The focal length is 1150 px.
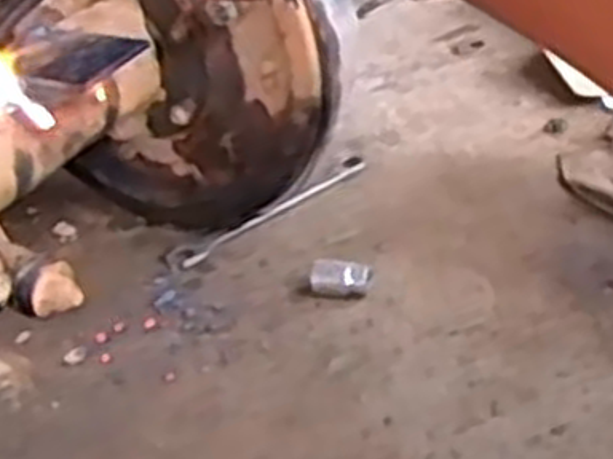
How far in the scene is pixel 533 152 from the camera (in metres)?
0.945

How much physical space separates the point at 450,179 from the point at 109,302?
29.1 centimetres

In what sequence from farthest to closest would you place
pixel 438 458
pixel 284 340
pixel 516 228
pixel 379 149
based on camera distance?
pixel 379 149
pixel 516 228
pixel 284 340
pixel 438 458

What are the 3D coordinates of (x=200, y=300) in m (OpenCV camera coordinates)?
(-0.075, 0.050, 0.819)

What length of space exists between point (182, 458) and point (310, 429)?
0.252ft

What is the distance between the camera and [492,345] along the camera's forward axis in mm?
743

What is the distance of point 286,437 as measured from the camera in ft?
2.241

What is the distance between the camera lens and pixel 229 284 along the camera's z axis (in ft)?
2.726

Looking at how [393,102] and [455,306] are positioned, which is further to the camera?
[393,102]

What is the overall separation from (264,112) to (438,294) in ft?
0.572

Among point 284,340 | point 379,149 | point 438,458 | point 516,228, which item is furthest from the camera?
point 379,149

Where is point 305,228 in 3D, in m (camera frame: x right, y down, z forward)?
(-0.001, -0.001, 0.884)

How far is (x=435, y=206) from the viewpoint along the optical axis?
888 millimetres

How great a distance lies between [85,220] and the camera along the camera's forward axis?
92.1cm

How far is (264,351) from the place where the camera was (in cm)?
76.0

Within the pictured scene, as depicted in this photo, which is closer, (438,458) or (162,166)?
(438,458)

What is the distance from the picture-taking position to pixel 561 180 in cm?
89.4

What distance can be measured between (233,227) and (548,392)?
295 mm

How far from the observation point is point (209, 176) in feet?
2.808

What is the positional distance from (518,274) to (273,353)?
182 mm

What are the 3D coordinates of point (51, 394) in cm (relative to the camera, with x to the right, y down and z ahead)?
(-16.4, 10.6, 75.0)

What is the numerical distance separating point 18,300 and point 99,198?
0.277 meters

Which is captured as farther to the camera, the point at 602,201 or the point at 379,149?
the point at 379,149
